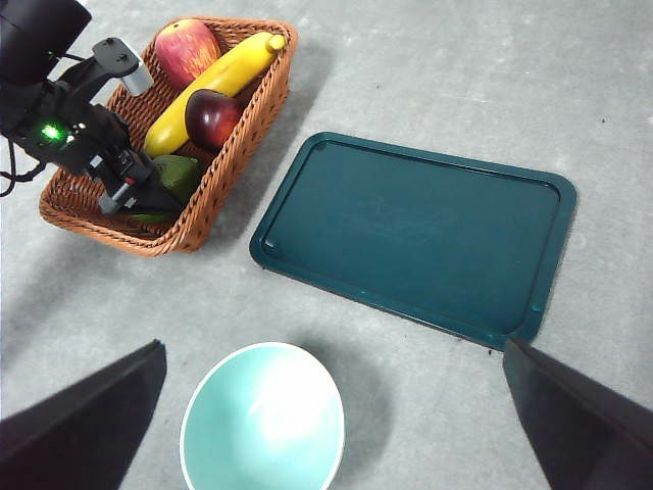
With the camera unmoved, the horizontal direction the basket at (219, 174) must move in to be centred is right.
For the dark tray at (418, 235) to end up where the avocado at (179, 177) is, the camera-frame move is 0.227m left, 0.057m up and 0.037m forward.
